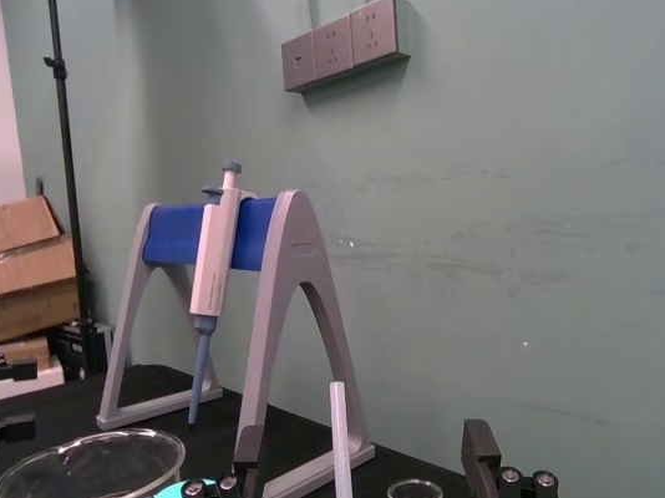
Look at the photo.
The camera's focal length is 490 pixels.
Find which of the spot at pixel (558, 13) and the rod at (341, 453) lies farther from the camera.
The spot at pixel (558, 13).
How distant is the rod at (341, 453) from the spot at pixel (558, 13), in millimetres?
About 611 mm.
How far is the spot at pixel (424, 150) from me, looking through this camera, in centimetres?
About 75.8 cm.
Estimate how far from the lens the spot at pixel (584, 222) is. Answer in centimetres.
About 60.2 cm.
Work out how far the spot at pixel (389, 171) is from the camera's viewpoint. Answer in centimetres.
About 80.9 cm.
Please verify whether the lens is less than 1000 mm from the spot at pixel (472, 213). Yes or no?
Yes.
